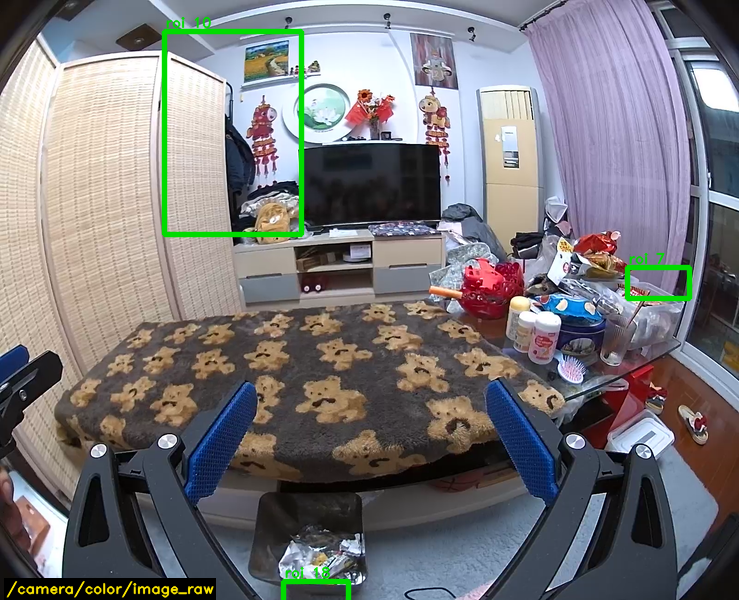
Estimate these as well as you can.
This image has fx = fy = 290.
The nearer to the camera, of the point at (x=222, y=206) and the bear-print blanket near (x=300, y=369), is the bear-print blanket near (x=300, y=369).
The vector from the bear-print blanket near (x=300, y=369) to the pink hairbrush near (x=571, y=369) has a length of 56.3 cm.
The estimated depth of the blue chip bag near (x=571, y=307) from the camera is 50.4 cm.
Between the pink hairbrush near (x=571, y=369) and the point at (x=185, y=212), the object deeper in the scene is the point at (x=185, y=212).
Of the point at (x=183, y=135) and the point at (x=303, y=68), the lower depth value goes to the point at (x=183, y=135).
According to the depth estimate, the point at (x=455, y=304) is 84.2 cm from the camera.
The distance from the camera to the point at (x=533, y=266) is 79.8 cm.
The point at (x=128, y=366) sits 53.9 cm from the camera.
